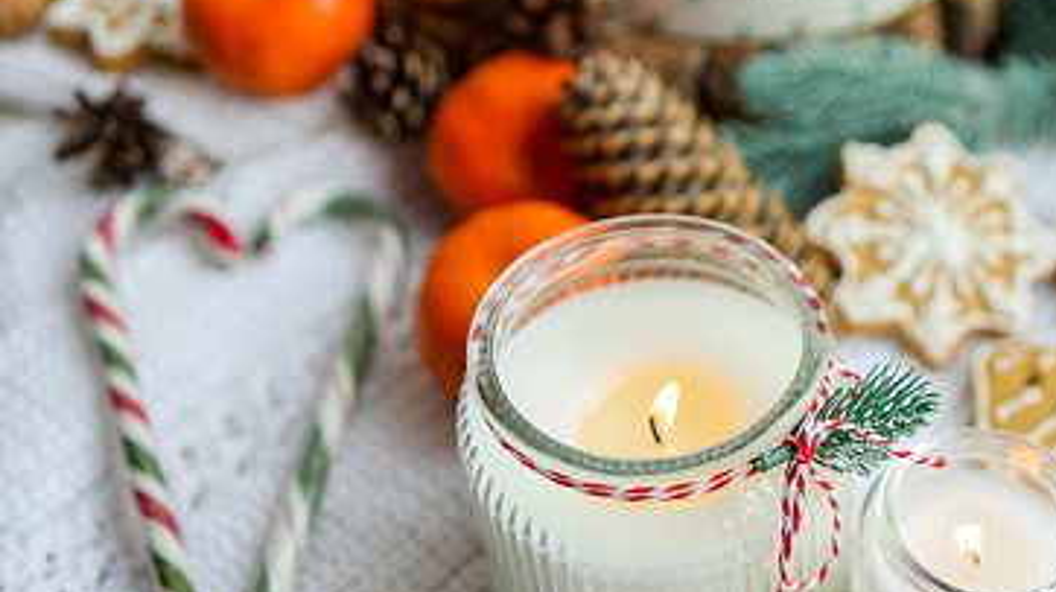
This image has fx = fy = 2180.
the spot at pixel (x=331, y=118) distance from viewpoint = 64.6 centimetres
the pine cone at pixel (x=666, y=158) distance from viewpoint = 57.1 centimetres
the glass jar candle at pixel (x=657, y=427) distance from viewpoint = 48.1 centimetres
